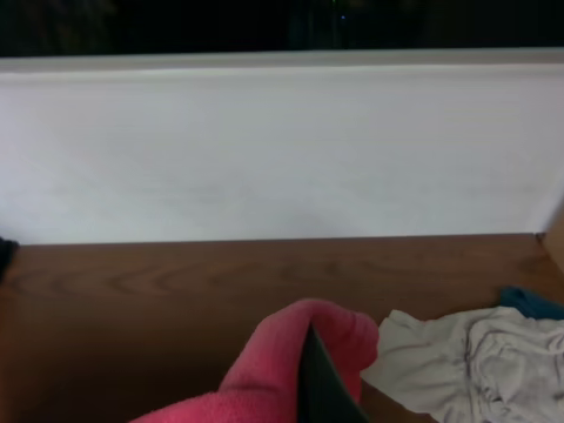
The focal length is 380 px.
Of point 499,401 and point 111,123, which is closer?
point 499,401

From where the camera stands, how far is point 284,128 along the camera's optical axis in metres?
0.649

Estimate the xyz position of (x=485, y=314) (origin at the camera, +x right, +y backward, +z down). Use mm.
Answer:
(328, -603, 165)

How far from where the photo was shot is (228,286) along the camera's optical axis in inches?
28.95

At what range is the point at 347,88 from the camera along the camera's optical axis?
60.4 cm

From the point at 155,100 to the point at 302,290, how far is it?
0.422m

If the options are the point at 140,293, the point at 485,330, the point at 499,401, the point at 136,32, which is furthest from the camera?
the point at 140,293

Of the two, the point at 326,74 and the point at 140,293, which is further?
the point at 140,293

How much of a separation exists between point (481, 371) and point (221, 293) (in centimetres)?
44.8

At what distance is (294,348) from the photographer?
0.077 meters

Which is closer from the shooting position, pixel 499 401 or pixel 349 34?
pixel 499 401

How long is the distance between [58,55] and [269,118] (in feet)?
1.209

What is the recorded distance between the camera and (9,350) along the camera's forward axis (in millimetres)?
643

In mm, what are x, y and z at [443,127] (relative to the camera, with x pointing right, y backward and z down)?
(280, -652, -146)

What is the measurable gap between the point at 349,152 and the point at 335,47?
181 millimetres

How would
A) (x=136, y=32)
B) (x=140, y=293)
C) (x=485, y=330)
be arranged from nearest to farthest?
1. (x=485, y=330)
2. (x=136, y=32)
3. (x=140, y=293)

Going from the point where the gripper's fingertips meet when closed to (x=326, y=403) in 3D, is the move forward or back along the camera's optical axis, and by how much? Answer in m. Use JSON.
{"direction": "back", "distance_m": 0.037}

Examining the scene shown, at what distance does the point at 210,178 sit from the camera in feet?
2.343

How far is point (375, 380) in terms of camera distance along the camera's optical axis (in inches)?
23.09

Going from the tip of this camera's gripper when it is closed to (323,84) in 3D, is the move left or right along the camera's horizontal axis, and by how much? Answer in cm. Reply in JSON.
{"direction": "right", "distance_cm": 6.4}

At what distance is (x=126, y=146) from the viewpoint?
0.667 metres

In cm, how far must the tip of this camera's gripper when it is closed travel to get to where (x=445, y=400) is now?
57.4

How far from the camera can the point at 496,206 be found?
2.534ft

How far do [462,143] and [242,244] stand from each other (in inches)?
18.62

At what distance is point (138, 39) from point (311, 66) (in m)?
0.296

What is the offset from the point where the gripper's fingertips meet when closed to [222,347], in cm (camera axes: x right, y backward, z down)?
(-10.1, -54.5, 19.2)

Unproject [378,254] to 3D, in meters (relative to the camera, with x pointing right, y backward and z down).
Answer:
(0.202, -0.790, 0.089)
